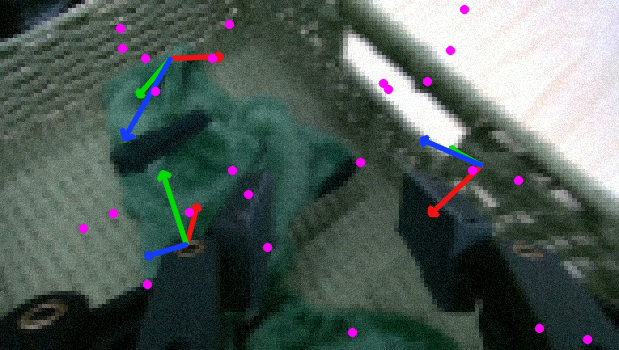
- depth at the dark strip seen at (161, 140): 0.16 metres
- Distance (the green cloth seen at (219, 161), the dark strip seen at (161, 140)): 0.03 metres
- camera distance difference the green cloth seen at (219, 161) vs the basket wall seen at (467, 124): 0.04 metres
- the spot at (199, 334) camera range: 0.05 metres
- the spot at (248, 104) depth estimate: 0.19 metres
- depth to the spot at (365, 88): 0.18 metres
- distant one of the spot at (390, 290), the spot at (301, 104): the spot at (301, 104)
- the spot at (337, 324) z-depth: 0.17 metres
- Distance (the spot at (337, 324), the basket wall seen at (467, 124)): 0.12 metres
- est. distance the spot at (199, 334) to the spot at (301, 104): 0.22 metres
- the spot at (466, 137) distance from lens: 0.13 metres
